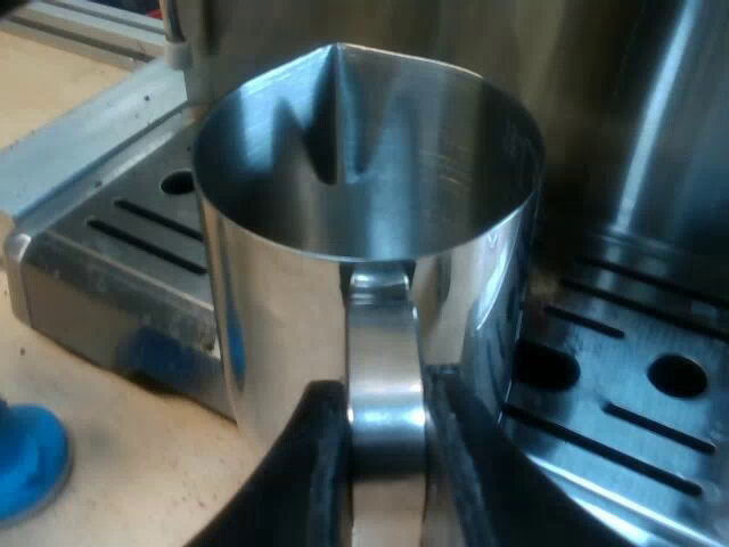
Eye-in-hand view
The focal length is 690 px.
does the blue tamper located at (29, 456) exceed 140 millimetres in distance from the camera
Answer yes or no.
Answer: Yes
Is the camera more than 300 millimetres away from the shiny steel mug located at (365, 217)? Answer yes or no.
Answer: No
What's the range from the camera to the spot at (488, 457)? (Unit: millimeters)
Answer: 82 millimetres
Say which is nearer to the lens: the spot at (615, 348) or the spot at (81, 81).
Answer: The spot at (615, 348)
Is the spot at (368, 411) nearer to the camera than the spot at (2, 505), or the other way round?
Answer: The spot at (368, 411)
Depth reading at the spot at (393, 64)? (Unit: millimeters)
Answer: 206 millimetres
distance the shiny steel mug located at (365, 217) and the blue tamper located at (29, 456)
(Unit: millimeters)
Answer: 161 millimetres
